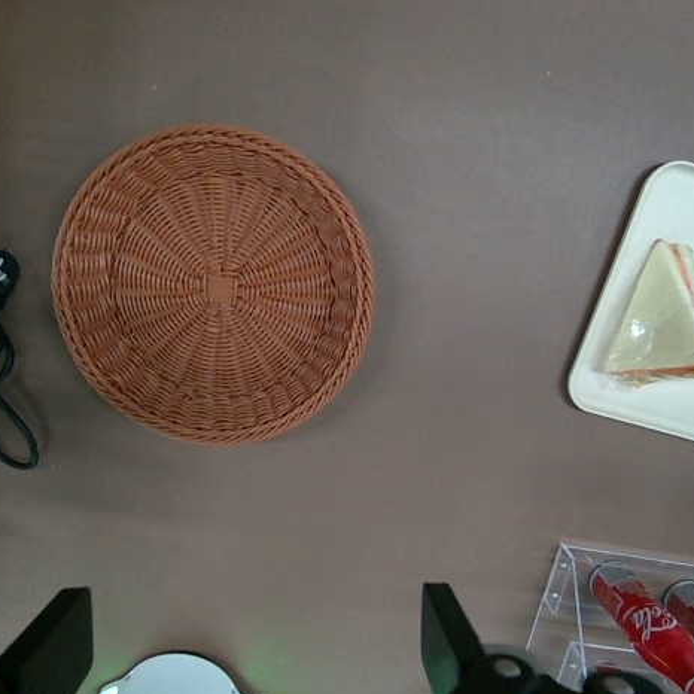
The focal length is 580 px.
1. How broad is the round reddish-brown basket?
[A] 11.6 inches
[B] 8.2 inches
A
